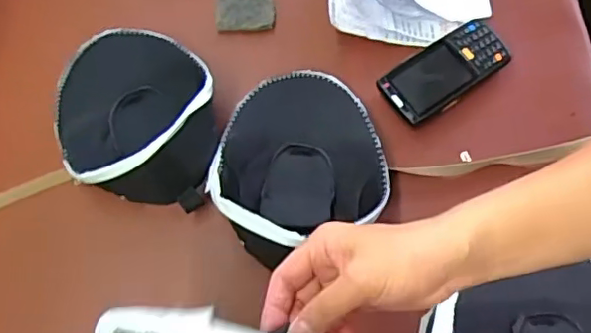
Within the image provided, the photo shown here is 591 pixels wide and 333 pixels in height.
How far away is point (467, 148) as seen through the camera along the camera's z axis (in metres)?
0.62

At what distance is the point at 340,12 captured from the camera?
664mm

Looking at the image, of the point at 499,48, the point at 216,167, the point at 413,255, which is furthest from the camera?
the point at 499,48

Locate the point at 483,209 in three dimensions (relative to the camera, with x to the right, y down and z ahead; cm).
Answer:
(12.9, 3.0, 40.0)

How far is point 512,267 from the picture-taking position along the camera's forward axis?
1.326ft

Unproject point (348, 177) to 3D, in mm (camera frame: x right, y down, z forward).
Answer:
(55, 12, 601)

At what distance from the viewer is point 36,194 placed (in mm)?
623

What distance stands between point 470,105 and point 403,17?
0.413 ft

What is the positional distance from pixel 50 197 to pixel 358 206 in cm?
32.3

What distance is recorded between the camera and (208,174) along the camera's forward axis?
57.3 centimetres

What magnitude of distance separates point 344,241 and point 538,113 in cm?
33.1

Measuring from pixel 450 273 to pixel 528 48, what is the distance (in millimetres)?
353

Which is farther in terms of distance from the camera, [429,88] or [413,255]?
[429,88]

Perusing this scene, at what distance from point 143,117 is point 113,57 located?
0.314ft

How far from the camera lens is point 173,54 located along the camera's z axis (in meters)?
0.64

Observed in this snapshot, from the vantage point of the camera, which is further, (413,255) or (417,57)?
(417,57)

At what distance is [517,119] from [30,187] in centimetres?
52.7

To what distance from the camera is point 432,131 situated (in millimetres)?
624

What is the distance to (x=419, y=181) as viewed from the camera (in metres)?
0.61

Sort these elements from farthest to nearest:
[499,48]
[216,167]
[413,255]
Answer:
1. [499,48]
2. [216,167]
3. [413,255]

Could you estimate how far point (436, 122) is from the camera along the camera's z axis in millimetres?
624

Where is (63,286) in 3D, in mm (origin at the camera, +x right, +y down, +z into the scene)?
(-232, 120, 581)

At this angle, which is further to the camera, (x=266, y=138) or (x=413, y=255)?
(x=266, y=138)
